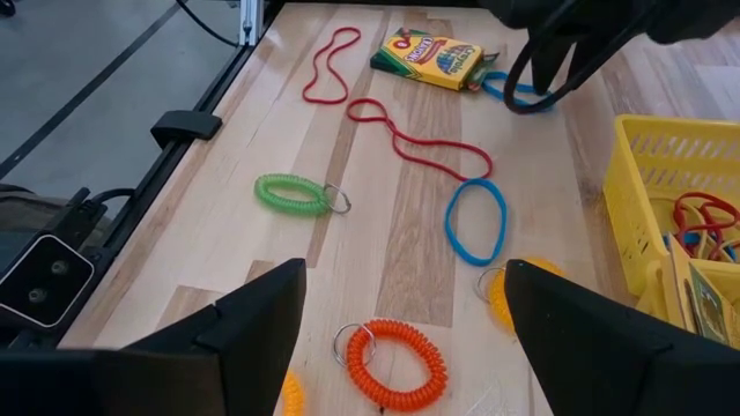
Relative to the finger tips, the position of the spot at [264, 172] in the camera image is higher.
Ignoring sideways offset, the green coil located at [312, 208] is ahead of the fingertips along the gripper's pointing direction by 16.1cm.
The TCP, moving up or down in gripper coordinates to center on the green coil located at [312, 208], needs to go 4.0cm down.
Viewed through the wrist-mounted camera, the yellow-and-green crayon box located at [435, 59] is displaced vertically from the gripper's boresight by 6.4cm up.
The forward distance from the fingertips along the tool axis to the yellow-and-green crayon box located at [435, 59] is 30.1cm.
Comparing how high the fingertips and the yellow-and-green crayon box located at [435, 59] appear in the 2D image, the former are lower.
